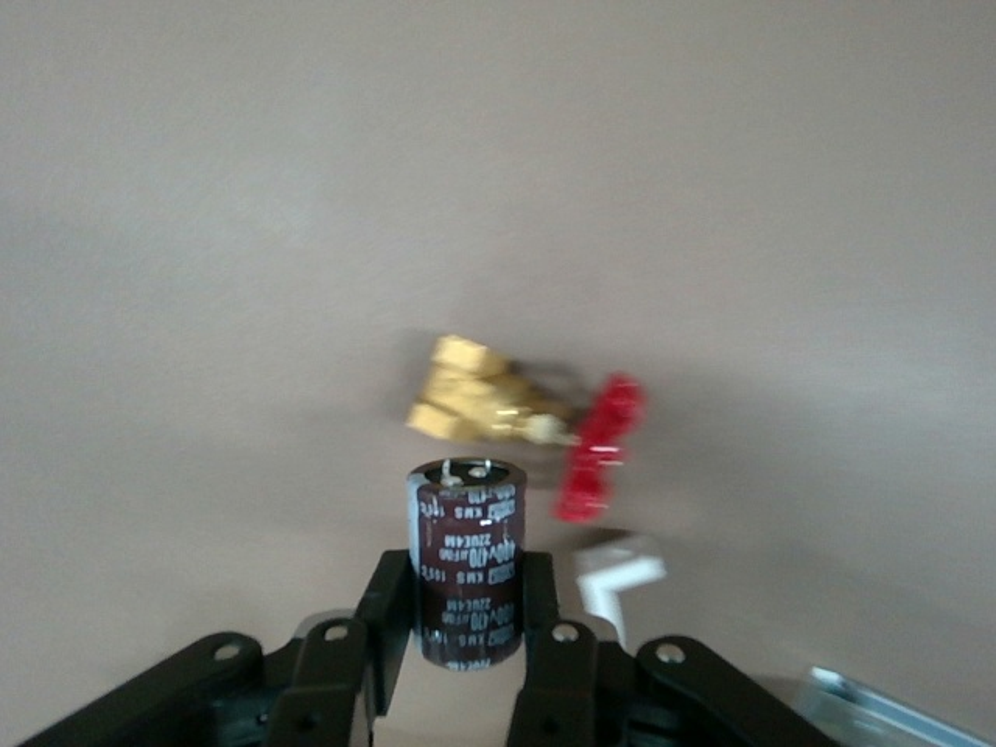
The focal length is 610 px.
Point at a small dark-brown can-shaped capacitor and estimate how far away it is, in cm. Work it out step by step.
Location: (466, 562)
Edges: (461, 670), (467, 460)
Apparent size = √((467 − 461)² + (670 − 460)²) = 210 px
Actual size ≈ 5.2 cm
Depth = focal length × actual size ÷ apparent size = 610 × 5.2 ÷ 210 = 15.1 cm
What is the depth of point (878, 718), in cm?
23.0
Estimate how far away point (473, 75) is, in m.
0.216
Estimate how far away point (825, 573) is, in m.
0.232
